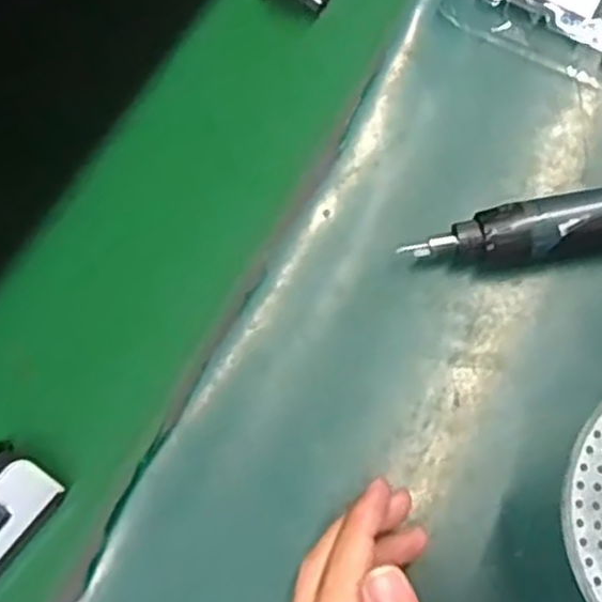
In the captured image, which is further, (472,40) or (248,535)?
(472,40)

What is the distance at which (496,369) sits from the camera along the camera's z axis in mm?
433

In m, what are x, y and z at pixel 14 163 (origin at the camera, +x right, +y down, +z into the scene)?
(-0.221, -0.111, 0.619)

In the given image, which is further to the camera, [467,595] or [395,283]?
[395,283]

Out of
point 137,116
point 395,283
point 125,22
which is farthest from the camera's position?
point 125,22

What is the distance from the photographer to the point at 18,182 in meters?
0.625

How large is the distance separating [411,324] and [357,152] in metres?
0.106

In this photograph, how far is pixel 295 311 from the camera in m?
0.432

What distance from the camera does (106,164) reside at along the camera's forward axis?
0.492 metres

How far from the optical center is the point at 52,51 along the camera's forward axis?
2.008 ft

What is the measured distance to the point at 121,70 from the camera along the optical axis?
64.0 cm

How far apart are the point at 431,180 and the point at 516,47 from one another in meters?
0.114

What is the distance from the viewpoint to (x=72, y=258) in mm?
478

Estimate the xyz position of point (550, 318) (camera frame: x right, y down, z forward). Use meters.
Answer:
(0.144, 0.009, 0.436)

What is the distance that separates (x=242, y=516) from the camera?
410 mm

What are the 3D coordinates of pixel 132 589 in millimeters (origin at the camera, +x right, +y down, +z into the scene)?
(-78, 133, 403)

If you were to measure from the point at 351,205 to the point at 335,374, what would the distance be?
0.315 ft

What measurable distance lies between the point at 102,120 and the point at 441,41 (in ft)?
0.985

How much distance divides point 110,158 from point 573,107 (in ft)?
0.978

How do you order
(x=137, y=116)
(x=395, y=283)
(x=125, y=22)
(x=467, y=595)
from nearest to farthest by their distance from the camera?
(x=467, y=595), (x=395, y=283), (x=137, y=116), (x=125, y=22)

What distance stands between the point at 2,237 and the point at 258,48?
0.259 meters

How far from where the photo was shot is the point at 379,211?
447 millimetres

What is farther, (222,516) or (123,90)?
(123,90)
